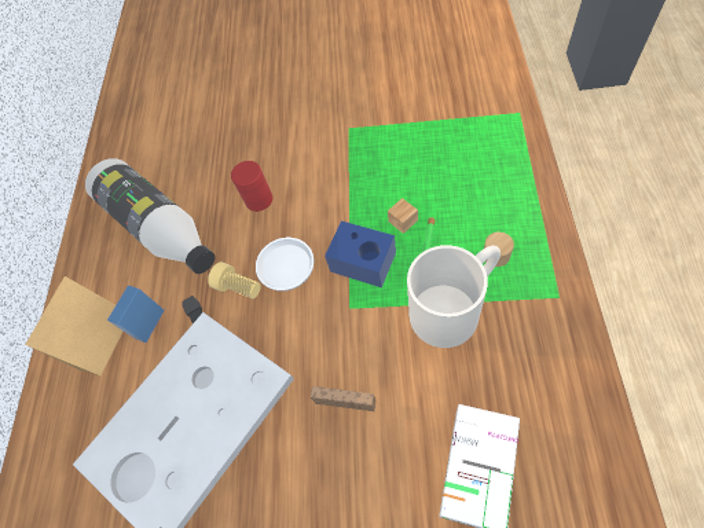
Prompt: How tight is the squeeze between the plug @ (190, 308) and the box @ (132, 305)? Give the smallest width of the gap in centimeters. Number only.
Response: 2.4

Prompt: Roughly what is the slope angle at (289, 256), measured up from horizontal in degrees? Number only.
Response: 0

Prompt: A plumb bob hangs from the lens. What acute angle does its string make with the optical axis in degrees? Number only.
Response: 29

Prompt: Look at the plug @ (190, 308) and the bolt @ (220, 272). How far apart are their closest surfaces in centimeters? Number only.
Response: 2.1

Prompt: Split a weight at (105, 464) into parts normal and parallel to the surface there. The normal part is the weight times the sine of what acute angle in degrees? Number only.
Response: 90

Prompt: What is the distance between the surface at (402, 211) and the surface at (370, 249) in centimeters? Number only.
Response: 5.8

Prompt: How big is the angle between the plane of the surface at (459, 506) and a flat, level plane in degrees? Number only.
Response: 0

